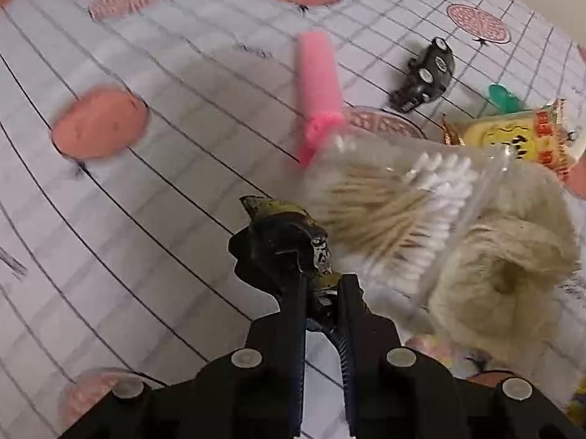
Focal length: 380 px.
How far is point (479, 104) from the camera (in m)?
0.275
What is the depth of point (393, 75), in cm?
27.3
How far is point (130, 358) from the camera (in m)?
0.154
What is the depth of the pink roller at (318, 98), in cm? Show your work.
Real size ~ 2.6 cm
Opposite edges: (299, 98), (341, 98)
Size in the image = 341 - 299 = 42 px
Distance = focal length * real size / size in the image = 380 * 2.6 / 42 = 23.5 cm
